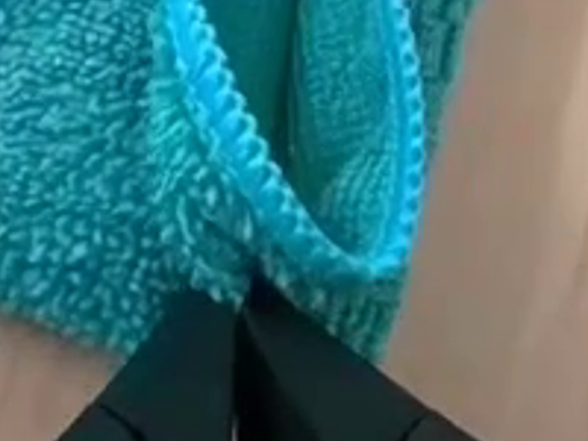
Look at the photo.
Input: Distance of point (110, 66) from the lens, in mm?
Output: 121
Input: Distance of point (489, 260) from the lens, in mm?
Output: 135
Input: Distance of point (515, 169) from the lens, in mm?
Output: 140
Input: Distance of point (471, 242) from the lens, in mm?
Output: 135
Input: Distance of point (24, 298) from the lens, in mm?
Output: 113
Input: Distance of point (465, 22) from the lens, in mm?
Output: 136
